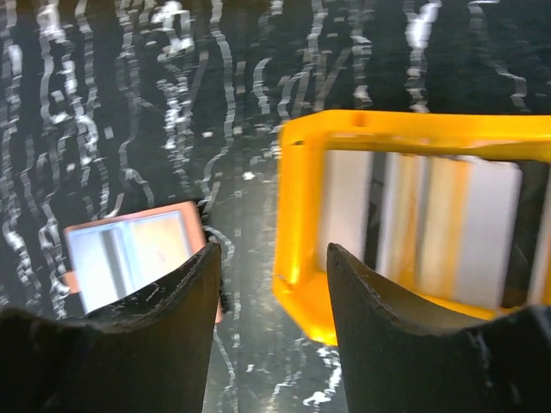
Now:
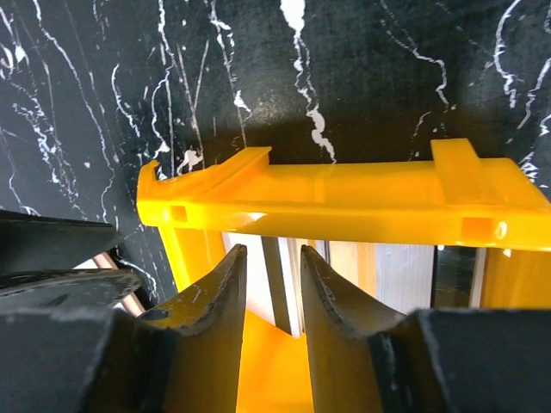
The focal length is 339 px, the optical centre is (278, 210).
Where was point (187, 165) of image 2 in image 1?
hidden
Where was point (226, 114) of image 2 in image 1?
[345, 102]
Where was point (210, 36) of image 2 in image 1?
[350, 46]
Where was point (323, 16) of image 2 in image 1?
[440, 41]
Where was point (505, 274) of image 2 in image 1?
out of view
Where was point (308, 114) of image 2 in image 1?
[411, 107]
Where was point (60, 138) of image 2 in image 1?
[193, 109]
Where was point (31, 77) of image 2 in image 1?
[188, 61]
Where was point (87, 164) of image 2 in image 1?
[209, 134]
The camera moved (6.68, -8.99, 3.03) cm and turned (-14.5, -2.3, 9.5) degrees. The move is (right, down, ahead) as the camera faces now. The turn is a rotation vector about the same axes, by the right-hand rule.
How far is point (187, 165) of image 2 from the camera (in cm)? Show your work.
Match in image 1: hidden, so can't triangulate
Estimated depth ≈ 19.9 cm
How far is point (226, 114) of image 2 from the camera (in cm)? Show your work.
Match in image 1: (345, 102)
Lens distortion: small
Without the rotation = (345, 102) rotated by (14.5, 2.3, -9.5) degrees = (340, -17)
Parallax in y = -17 - 114 = -131 px
Pixels from centre = -17 - 210 = -227 px
Depth = (focal length × move down - pixels from centre × move ahead) / parallax = (339 × (-8.99) - (-227) × 3.03) / (-131) = (-3047.61 - (-687.81)) / (-131) = -2359.8 / (-131) = 18.0 cm
